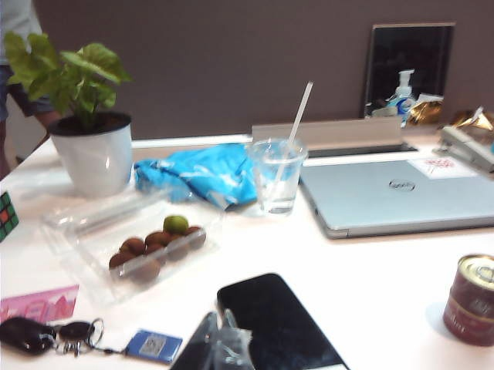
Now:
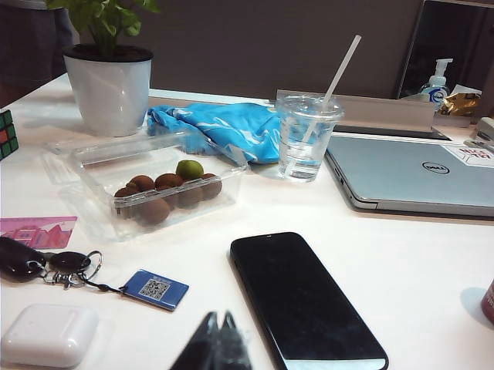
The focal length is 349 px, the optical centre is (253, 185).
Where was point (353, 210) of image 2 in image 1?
[327, 238]
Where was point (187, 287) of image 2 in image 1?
[180, 340]
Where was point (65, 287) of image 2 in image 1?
[76, 356]
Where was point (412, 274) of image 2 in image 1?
[381, 295]
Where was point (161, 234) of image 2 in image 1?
[155, 291]
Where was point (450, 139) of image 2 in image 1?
[418, 150]
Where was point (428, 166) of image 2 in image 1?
[395, 185]
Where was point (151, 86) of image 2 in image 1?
[134, 138]
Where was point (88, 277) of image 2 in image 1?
[94, 343]
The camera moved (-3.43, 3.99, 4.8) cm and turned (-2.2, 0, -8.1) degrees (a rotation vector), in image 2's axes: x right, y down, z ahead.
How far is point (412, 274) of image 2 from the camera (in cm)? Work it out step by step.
Match in image 1: (381, 295)
Lens distortion: small
Corrected for the turn = (381, 295) rotated by (2.2, 0, 8.1) degrees = (364, 297)
Parallax in x = 364 − 412 = -48 px
Pixels from centre = 364 − 253 = 111 px
Depth = (focal length × move right − pixels from centre × move ahead) / parallax = (349 × (-3.43) − 111 × 4.8) / (-48) = (-1197.07 − 532.8) / (-48) = -1729.87 / (-48) = 36.0 cm
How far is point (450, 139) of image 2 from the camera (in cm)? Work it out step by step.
Match in image 1: (418, 150)
Lens distortion: small
Corrected for the turn = (418, 150) rotated by (2.2, 0, 8.1) degrees = (423, 160)
Parallax in x = 423 − 450 = -27 px
Pixels from centre = 423 − 253 = 170 px
Depth = (focal length × move right − pixels from centre × move ahead) / parallax = (349 × (-3.43) − 170 × 4.8) / (-27) = (-1197.07 − 816) / (-27) = -2013.07 / (-27) = 74.6 cm
